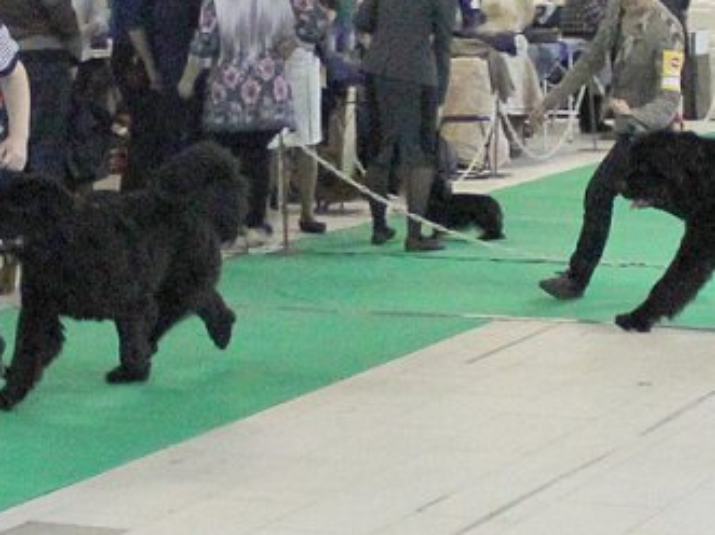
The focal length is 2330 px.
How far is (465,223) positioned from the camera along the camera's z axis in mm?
11141

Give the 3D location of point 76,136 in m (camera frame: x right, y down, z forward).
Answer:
(-1.27, -0.59, 10.58)

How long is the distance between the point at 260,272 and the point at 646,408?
3.30m

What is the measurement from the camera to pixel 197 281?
7894 mm

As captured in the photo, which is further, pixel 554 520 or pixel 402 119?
pixel 402 119

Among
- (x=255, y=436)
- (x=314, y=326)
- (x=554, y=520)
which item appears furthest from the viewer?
(x=314, y=326)

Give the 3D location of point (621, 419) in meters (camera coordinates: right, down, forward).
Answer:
(0.81, 0.47, 7.17)

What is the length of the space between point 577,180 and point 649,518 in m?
8.25

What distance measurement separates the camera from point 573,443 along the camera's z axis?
684 cm

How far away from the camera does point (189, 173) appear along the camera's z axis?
25.2ft

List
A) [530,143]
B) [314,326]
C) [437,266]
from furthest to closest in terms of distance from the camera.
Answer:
[530,143] > [437,266] > [314,326]

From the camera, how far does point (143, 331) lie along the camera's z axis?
25.2 feet

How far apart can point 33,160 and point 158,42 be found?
3.96 ft

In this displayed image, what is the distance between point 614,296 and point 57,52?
2.49 m

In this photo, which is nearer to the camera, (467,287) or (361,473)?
(361,473)

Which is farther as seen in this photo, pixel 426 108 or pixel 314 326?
pixel 426 108

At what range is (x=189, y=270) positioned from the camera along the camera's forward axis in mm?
7847

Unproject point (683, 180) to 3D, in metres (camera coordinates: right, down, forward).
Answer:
(1.15, -0.31, 8.22)

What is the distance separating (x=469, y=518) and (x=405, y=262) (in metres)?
4.75

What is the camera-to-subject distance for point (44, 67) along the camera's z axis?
948 centimetres

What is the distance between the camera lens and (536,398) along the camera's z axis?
24.7ft

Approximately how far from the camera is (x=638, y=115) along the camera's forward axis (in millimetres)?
8873

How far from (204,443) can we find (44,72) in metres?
2.97
